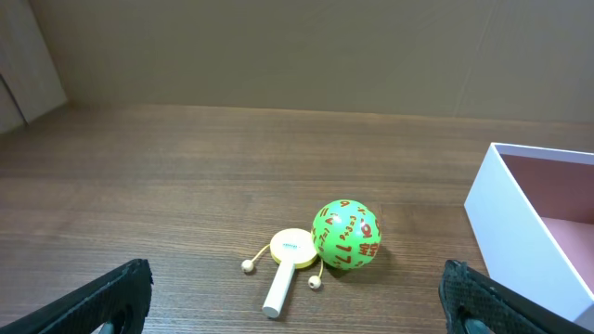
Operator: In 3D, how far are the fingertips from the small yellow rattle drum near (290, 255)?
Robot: Roughly 0.210 meters.
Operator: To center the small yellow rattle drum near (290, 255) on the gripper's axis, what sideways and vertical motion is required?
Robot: Left 0.007 meters, then down 0.137 meters.
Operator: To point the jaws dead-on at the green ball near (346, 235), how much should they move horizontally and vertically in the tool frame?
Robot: Right 0.043 meters, then down 0.095 meters.
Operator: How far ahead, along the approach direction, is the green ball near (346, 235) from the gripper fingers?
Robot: Roughly 0.139 meters.
